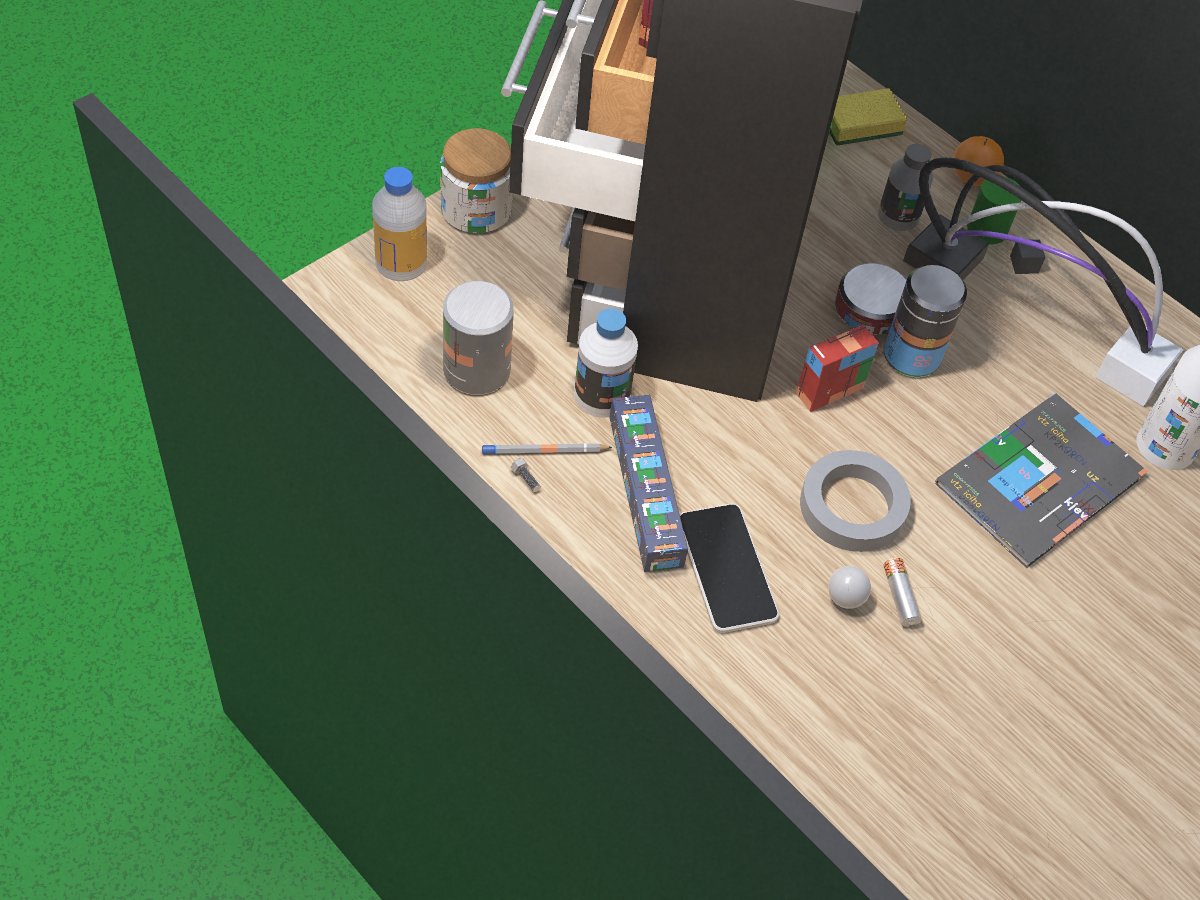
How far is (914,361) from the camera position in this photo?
5.928ft

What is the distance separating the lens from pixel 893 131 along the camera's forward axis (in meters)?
2.05

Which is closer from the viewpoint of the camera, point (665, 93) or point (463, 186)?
point (665, 93)

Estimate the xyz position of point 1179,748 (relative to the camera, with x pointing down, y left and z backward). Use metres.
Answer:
(0.290, -0.564, -1.585)

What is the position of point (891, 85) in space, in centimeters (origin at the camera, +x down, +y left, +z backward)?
(-53.7, -42.9, -240.0)

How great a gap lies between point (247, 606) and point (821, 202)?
85.6 cm

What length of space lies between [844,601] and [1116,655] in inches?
11.12

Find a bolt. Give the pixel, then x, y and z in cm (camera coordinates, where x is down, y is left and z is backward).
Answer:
(525, 473), at (2.5, 7.8, -170.3)

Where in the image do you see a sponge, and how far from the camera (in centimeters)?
(867, 117), 203.7 centimeters

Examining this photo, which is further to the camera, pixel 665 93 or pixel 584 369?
pixel 584 369

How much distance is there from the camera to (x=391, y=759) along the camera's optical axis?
6.095ft

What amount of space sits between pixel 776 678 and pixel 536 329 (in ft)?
1.62

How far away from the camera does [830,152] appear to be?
2.04 meters

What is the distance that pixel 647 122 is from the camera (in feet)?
5.03

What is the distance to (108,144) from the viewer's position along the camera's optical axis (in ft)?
4.80

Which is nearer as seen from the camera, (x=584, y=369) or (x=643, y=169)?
(x=643, y=169)

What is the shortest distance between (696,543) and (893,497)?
0.22 m

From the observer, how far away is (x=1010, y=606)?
166.6 centimetres

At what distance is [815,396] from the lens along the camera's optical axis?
177.0cm
